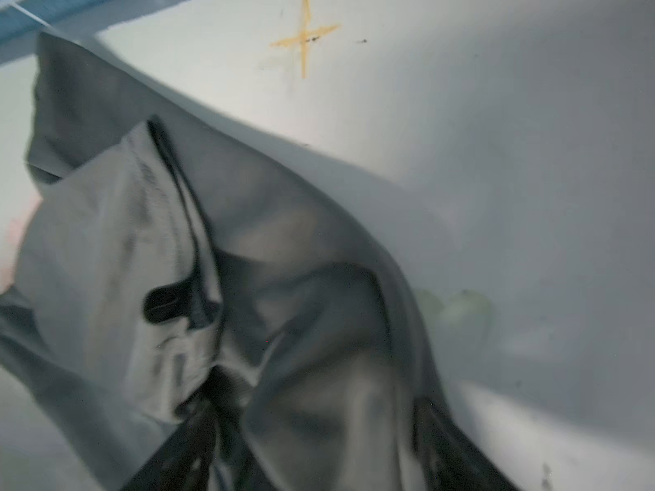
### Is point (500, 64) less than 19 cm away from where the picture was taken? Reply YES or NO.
YES.

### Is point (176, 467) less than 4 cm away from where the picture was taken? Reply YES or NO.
NO.

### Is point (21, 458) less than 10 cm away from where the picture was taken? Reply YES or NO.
NO.

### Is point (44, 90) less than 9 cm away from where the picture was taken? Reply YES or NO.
NO.

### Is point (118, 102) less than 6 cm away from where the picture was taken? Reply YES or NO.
NO.

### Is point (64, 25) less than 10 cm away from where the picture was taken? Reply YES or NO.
NO.

